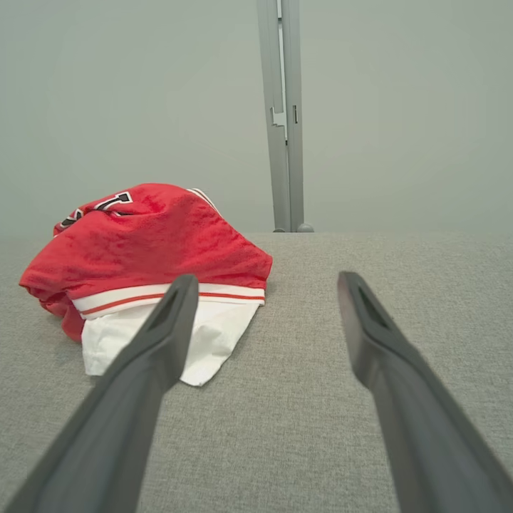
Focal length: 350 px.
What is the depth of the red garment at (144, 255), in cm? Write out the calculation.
Actual size ≈ 18.2 cm
Opposite edges: (20, 281), (242, 236)
Size in the image = sqrt((242 - 20)^2 + (281 - 236)^2) = 227 px
Depth = focal length * actual size / size in the image = 350 * 18.2 / 227 = 28.1 cm
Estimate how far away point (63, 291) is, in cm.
27.4
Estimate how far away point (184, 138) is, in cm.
78.2
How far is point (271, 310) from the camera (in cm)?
32.7
